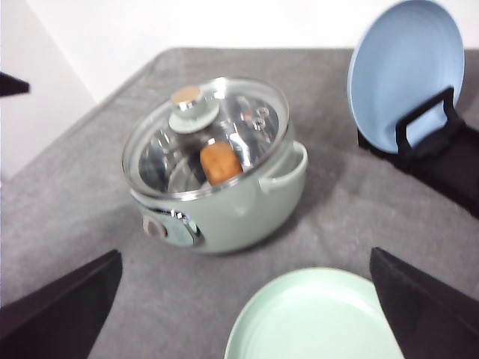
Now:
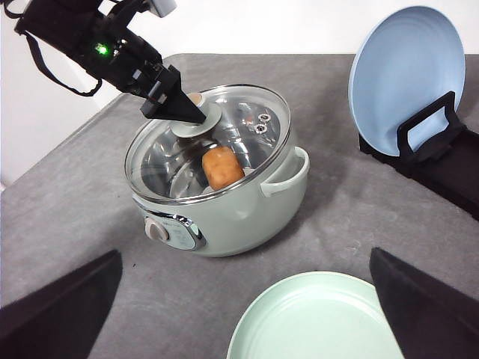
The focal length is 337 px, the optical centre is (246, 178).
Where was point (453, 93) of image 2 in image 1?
[451, 87]
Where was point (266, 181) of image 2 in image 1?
[264, 177]
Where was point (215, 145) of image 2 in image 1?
[213, 140]
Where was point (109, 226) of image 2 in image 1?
[107, 223]
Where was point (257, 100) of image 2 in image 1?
[256, 94]
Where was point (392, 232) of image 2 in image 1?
[391, 228]
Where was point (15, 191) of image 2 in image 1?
[12, 186]
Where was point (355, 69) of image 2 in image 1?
[354, 62]
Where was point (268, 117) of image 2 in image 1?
[266, 111]
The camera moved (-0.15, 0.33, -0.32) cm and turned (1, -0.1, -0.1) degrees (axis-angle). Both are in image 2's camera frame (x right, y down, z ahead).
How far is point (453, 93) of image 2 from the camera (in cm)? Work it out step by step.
Match in image 1: (451, 87)
Lens distortion: small
With the camera's turn undone = (451, 87) rotated by (-1, 0.1, 0.1) degrees = (451, 94)
Disparity in x = 451 - 453 = -2 px, too small to triangulate
Depth ~ 47.8 cm
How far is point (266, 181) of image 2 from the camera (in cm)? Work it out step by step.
Match in image 1: (264, 177)
Lens distortion: small
With the camera's turn undone = (264, 177) rotated by (-1, 0.1, 0.1) degrees = (265, 183)
Disparity in y = 183 - 181 = 2 px, too small to triangulate
Depth ~ 39.6 cm
